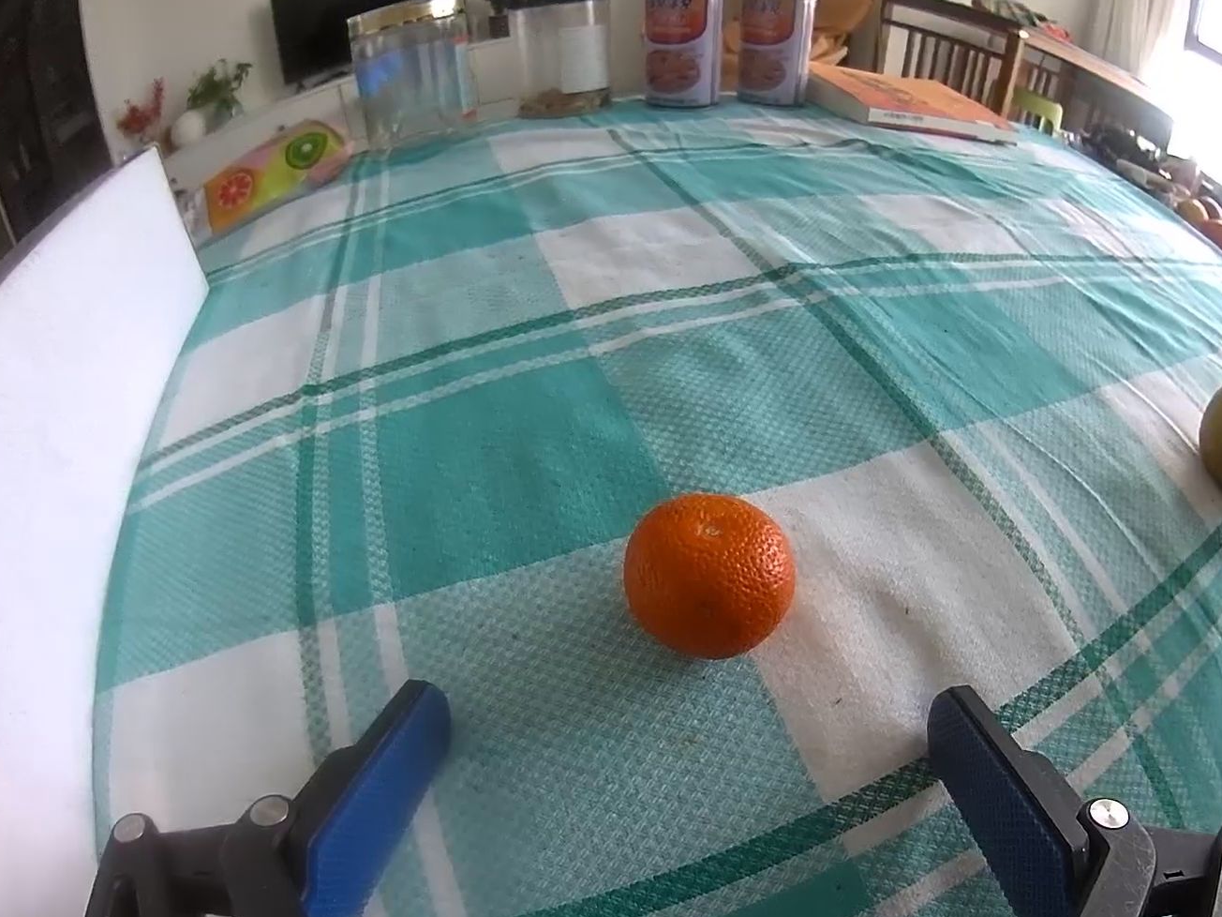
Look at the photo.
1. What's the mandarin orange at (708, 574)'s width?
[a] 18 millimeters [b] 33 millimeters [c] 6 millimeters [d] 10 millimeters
b
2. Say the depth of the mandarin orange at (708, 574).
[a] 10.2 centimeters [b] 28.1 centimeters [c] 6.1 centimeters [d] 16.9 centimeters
a
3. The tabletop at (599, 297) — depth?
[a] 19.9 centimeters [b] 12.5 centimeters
a
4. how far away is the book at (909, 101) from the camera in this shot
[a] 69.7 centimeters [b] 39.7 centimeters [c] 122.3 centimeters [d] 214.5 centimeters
b
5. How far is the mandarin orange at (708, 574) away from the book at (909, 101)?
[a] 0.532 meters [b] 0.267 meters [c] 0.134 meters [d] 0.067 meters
a
